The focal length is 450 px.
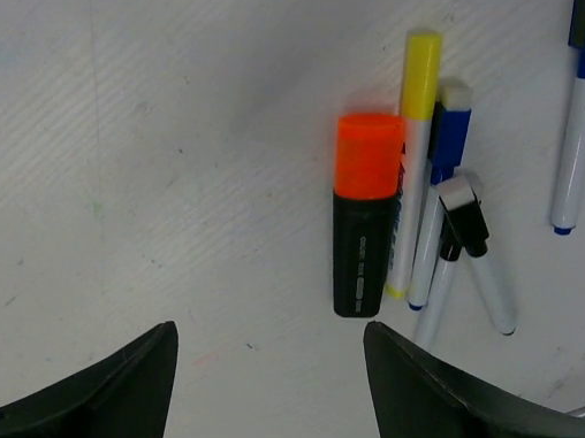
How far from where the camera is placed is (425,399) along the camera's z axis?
95mm

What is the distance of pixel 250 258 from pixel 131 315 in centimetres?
8.2

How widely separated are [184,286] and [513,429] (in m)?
0.199

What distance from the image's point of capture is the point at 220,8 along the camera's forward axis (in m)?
0.178

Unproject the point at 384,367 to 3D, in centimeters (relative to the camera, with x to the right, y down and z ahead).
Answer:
(2.6, 4.2, 12.7)

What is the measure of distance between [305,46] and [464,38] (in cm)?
6.1

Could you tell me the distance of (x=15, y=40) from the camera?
186mm

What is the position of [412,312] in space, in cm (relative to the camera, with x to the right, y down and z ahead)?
(6.5, 5.0, 24.3)

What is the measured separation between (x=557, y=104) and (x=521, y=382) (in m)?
0.165

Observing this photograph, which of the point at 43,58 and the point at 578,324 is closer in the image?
the point at 43,58

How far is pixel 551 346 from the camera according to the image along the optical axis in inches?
9.94

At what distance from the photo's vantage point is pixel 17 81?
0.193m

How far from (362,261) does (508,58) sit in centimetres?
10.2

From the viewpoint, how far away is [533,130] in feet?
0.641

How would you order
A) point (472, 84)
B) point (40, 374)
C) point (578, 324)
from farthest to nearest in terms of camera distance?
point (40, 374), point (578, 324), point (472, 84)

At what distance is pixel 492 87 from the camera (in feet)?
0.617

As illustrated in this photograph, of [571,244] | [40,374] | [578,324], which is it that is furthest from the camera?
[40,374]

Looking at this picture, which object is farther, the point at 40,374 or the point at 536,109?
the point at 40,374

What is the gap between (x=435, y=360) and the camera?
0.355 ft

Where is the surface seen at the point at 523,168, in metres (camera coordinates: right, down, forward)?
(0.101, -0.022, 0.203)

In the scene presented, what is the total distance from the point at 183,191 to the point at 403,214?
103 mm

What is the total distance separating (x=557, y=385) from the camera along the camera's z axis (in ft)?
0.876
